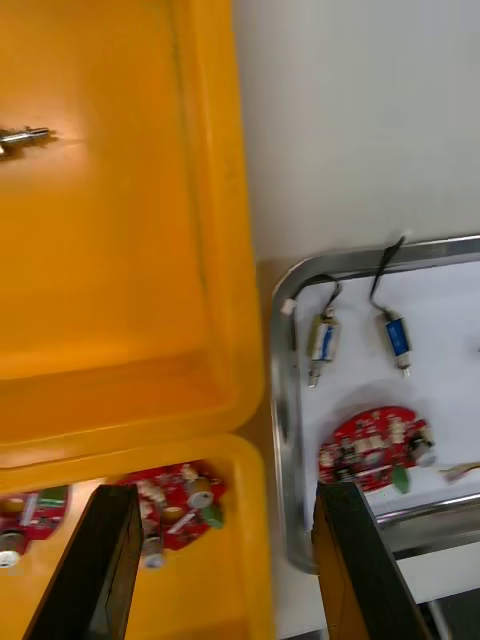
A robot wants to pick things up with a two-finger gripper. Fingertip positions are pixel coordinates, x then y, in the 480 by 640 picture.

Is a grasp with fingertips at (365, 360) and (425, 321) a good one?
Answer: Yes

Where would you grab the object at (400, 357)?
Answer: [[372, 352], [416, 331]]

